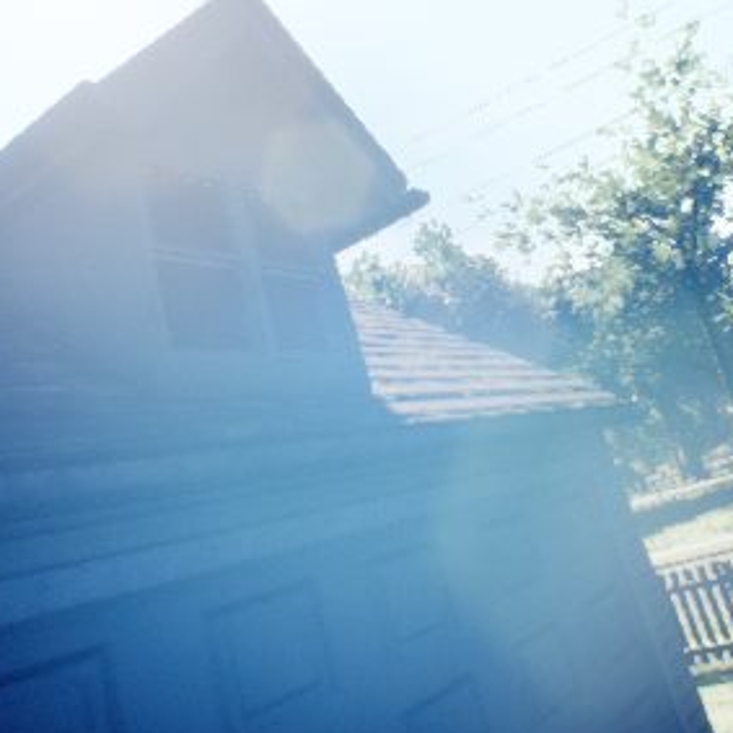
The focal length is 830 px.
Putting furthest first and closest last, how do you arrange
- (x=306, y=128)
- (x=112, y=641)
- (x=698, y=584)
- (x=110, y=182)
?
(x=698, y=584) > (x=306, y=128) > (x=110, y=182) > (x=112, y=641)

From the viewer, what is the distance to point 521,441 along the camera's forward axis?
26.0 ft

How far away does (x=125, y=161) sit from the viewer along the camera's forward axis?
5.32 metres

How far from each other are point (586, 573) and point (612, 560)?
2.28 feet

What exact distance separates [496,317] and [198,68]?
61.7 metres

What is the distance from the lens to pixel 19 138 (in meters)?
4.66

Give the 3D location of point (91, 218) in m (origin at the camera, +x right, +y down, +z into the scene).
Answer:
(-1.80, -1.00, 5.39)

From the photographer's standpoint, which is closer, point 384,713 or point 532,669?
point 384,713

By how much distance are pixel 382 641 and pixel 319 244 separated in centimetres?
302

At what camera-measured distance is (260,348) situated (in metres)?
5.84

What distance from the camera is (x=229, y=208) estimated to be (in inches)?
237

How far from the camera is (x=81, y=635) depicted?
395cm

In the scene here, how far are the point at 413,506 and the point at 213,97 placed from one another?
347 centimetres

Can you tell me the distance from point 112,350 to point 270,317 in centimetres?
118

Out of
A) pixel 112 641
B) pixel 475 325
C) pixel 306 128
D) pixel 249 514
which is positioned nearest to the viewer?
pixel 112 641

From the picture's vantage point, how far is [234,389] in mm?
5441

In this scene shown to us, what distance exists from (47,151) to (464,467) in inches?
159

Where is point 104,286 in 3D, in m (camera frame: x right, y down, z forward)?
(-1.66, -0.55, 5.30)

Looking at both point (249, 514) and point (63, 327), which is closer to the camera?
point (249, 514)

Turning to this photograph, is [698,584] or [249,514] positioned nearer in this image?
[249,514]

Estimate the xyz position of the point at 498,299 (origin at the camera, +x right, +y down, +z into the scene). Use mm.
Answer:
(10601, -5794, 66075)

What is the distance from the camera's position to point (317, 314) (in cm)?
676

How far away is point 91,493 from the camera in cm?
369
